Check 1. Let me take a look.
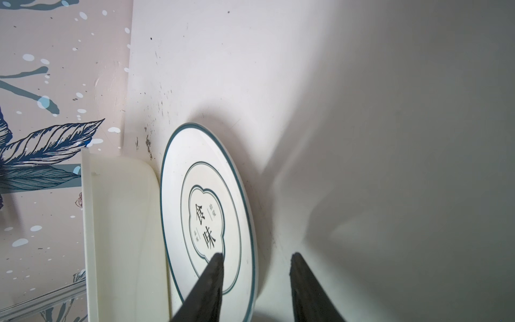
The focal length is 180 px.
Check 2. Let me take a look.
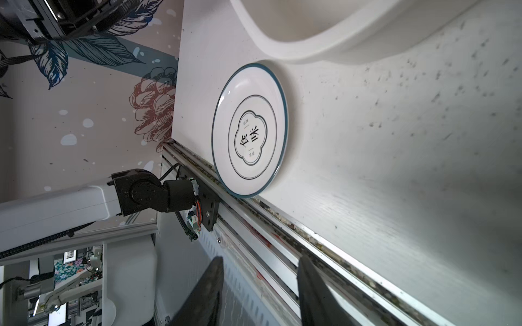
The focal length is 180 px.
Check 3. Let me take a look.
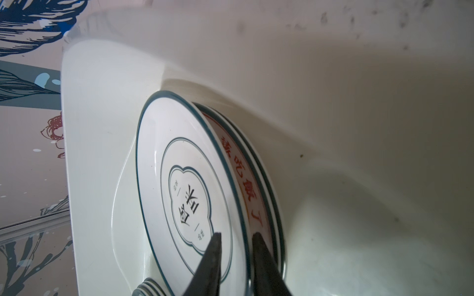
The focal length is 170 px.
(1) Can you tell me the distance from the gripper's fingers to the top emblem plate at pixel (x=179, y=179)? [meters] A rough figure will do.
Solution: 0.08
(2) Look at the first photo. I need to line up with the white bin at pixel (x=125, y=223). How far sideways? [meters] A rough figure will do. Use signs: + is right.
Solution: -0.17
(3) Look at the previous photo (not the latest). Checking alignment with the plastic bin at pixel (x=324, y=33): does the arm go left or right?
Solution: right
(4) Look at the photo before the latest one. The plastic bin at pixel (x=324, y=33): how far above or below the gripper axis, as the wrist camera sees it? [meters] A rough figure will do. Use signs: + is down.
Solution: -0.10
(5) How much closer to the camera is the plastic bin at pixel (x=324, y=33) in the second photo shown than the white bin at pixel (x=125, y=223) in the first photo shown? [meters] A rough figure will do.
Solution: 0.14
